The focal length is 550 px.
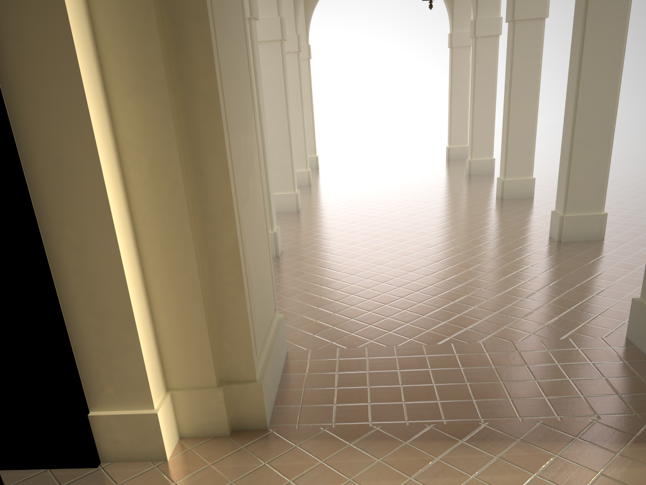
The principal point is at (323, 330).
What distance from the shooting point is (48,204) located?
354cm

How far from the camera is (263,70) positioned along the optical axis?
38.5 ft

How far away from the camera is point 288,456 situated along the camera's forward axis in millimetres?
4190

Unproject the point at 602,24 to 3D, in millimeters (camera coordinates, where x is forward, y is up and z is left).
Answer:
(7804, 4324, -3952)

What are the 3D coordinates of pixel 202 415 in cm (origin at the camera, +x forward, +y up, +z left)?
(443, -68, 96)

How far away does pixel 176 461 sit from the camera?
422cm

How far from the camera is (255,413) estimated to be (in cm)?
450

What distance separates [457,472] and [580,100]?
6813mm

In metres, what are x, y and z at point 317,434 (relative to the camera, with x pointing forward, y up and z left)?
(4.43, -0.83, 0.05)

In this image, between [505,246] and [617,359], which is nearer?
[617,359]

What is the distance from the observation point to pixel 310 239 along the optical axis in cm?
1034

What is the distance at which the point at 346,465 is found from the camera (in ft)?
13.3

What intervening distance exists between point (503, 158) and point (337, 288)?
22.5 ft

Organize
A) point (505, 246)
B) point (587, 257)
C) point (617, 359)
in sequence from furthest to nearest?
point (505, 246), point (587, 257), point (617, 359)

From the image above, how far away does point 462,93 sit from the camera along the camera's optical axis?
18.7 meters

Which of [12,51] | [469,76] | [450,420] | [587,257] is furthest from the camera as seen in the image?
[469,76]

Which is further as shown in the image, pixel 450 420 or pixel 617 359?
pixel 617 359

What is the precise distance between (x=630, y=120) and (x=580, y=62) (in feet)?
83.5

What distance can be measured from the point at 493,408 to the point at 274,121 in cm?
951

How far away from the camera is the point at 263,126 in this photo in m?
8.62

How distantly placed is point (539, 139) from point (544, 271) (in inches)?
730

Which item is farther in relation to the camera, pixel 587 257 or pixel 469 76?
pixel 469 76

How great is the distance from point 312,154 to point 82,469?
1725cm
